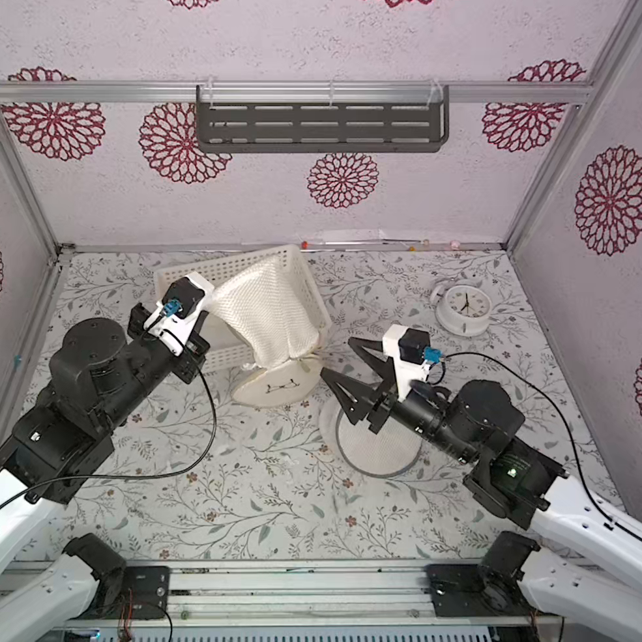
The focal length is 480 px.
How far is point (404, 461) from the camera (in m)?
0.84
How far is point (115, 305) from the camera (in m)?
1.13
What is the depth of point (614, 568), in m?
0.49
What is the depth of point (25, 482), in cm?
43.7
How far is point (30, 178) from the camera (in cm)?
110.6
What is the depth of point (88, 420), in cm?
46.8
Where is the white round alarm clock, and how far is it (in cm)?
(464, 309), 106.1 cm
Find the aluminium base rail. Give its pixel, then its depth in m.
(487, 592), 0.670 m
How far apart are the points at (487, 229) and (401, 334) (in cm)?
83.5
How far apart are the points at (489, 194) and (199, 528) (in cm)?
98.3
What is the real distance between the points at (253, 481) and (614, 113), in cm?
96.7
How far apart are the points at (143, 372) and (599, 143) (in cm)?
99.6
